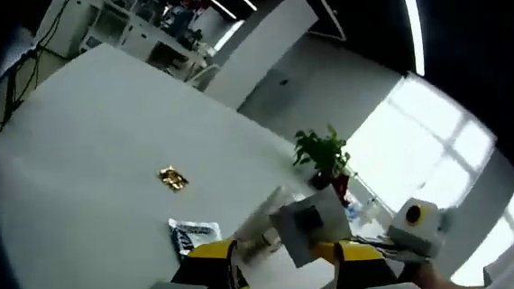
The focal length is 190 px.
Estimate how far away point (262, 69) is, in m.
2.936
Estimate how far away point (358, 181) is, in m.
2.418
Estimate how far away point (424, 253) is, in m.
0.162
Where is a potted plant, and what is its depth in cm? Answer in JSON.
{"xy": [324, 152], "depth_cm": 108.8}
